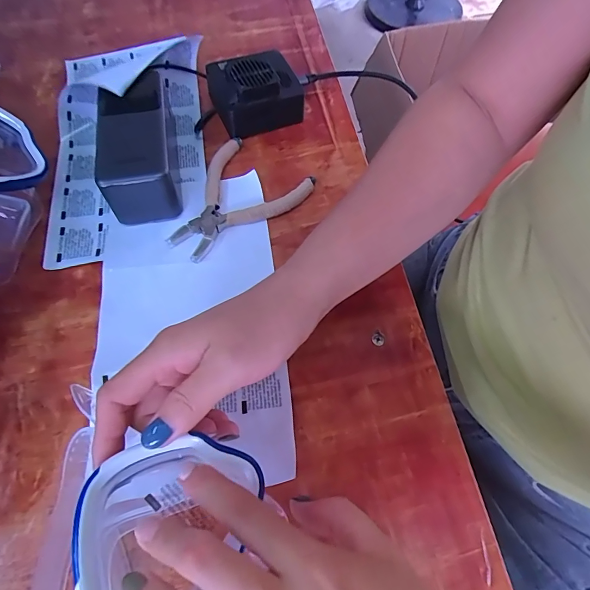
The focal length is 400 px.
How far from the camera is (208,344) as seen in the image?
0.197 m

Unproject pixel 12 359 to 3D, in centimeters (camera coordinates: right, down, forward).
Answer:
(-19.9, 4.5, 28.3)

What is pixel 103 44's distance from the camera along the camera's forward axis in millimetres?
468

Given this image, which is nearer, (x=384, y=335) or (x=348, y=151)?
(x=384, y=335)

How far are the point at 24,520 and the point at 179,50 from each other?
412 millimetres

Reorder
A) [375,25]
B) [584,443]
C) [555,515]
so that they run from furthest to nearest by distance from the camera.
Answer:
[375,25], [555,515], [584,443]

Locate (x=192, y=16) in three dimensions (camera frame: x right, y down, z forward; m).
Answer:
(-0.128, -0.349, 0.502)

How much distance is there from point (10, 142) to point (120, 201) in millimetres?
117

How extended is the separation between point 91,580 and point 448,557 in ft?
0.618

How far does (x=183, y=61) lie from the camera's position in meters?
0.412

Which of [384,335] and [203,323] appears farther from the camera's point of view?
[384,335]

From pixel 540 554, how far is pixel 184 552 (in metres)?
0.322

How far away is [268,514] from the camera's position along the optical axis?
16.4 centimetres

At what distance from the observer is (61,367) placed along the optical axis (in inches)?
11.07

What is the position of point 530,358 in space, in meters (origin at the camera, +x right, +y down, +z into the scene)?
(0.158, 0.042, 0.268)

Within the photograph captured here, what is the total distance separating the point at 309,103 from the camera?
419 mm

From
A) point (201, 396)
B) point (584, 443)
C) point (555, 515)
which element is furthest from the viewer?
point (555, 515)

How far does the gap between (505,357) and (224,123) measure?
326mm

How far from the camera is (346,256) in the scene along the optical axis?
23.1cm

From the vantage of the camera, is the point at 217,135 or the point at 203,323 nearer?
the point at 203,323

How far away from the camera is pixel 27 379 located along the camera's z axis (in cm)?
27.7

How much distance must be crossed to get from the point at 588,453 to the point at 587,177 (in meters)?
0.174

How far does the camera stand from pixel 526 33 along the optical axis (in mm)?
237
